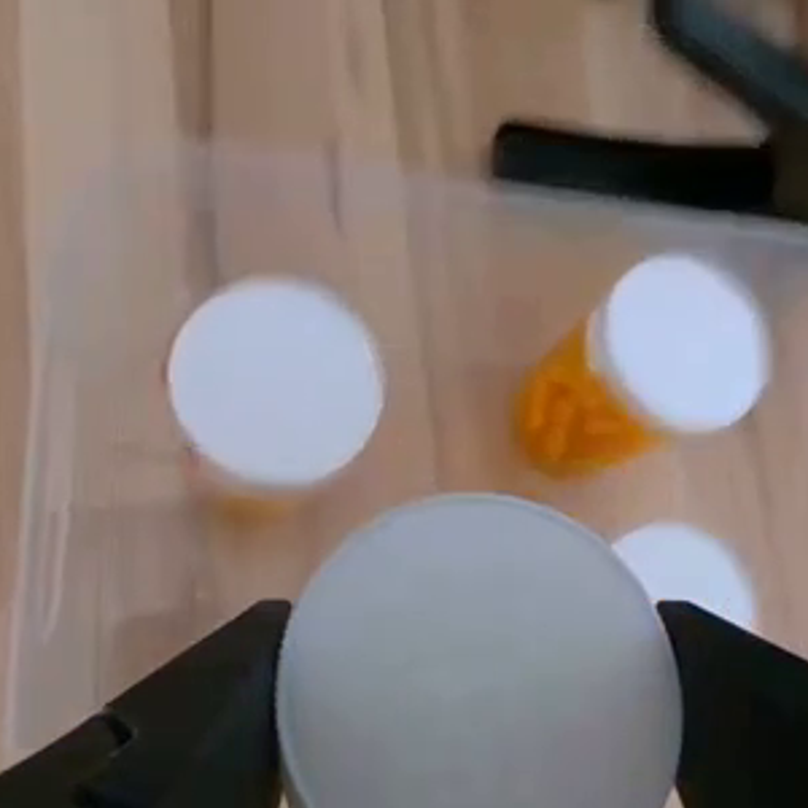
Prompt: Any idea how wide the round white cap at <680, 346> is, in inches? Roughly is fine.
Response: 2in

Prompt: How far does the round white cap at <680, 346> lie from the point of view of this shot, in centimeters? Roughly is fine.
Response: 21cm

